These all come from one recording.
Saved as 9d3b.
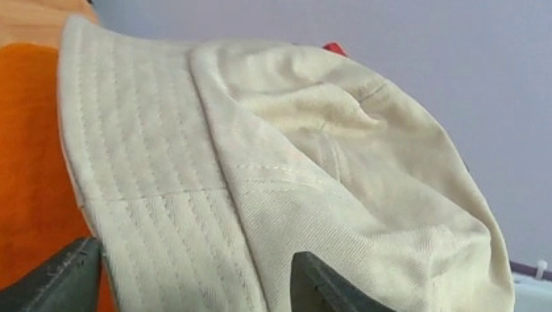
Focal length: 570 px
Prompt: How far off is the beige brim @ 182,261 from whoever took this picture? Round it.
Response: 6 inches.

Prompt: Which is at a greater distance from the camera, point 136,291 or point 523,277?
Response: Point 523,277.

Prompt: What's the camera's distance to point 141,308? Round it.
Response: 6 inches.

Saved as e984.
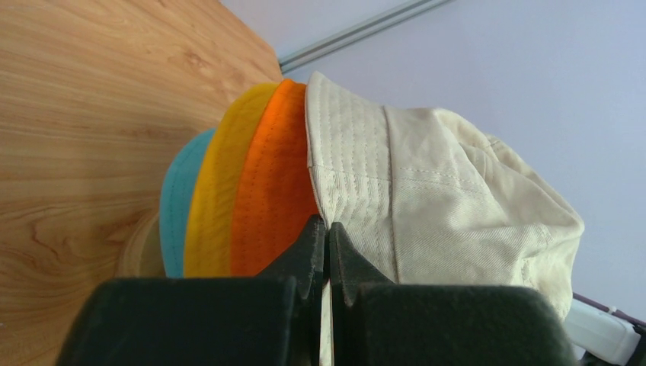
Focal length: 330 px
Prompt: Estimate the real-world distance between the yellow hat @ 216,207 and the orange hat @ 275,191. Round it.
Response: 1 inch.

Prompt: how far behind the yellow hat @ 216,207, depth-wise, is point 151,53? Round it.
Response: 8 inches.

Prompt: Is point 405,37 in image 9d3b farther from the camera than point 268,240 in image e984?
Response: Yes.

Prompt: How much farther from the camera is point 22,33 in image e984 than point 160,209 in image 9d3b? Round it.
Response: 2 inches.

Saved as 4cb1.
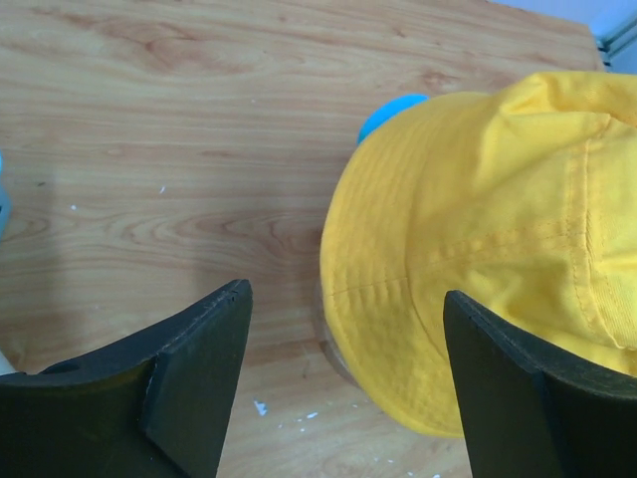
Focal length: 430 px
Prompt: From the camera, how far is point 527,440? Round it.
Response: 3 inches.

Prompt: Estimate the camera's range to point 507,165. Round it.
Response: 7 inches.

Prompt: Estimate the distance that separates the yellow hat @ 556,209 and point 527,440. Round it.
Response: 4 inches.

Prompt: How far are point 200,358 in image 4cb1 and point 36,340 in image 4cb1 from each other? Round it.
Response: 10 inches.

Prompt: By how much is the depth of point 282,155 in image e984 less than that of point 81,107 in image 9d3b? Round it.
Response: 1 inch.

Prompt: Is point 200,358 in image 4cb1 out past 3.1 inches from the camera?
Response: Yes.

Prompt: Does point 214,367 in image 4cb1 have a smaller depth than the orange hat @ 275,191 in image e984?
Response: Yes.

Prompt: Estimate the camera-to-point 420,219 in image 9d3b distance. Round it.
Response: 9 inches.

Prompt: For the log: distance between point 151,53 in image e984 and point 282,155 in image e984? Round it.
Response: 11 inches.

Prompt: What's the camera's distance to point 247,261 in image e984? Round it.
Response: 5 inches.

